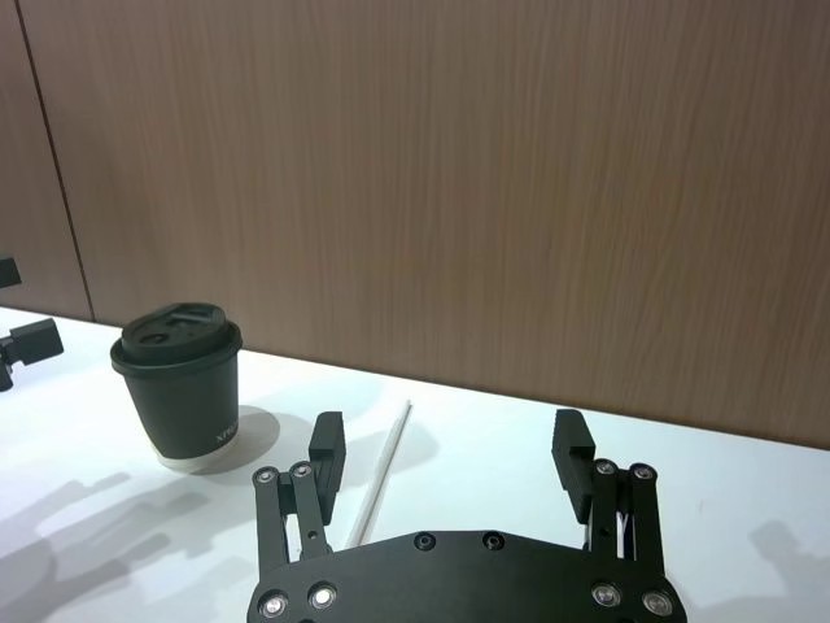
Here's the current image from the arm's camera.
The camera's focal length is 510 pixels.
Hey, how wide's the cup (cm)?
Close to 7.4 cm.

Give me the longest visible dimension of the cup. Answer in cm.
It's about 12.0 cm long.

